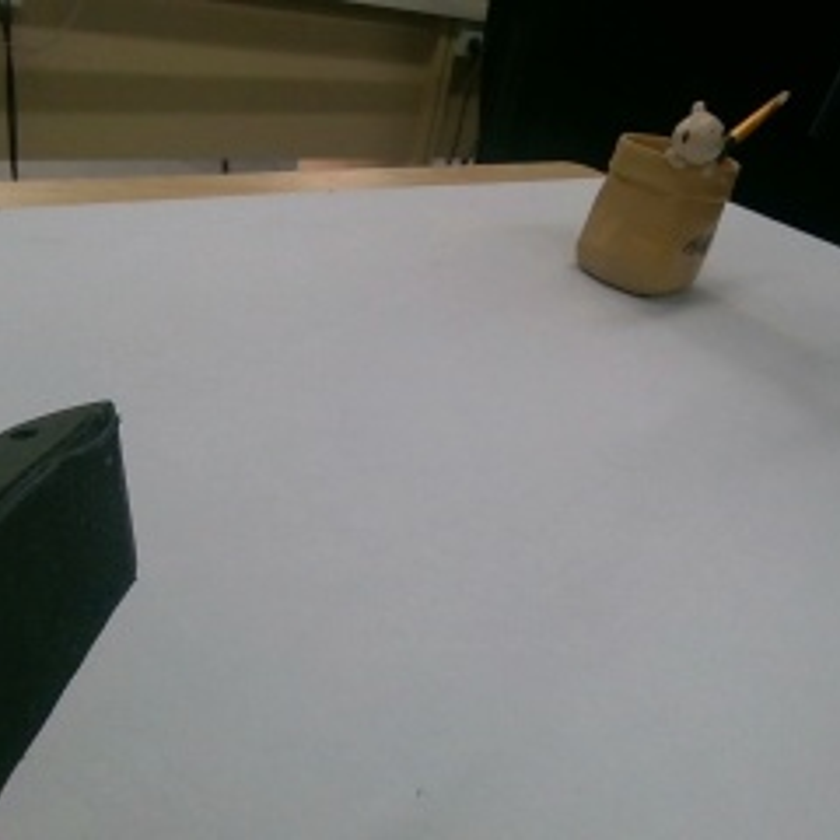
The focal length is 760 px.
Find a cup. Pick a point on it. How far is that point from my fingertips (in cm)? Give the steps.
Where the fingertips would meet: at (491, 470), depth ≈ 11.4 cm
Cup: at (649, 222), depth ≈ 42.3 cm
Ahead = object depth - fingertip depth = 42.3 - 11.4 = 30.9 cm
Right of the fingertips ≈ 11.4 cm
Down from the fingertips ≈ -11.8 cm
Straight-line distance = √(ahead² + right² + down²) = √(30.9² + 11.4² + (-11.8)²) = 35.0 cm
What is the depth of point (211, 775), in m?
0.157
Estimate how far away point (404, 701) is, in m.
0.181
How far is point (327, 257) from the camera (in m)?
0.406
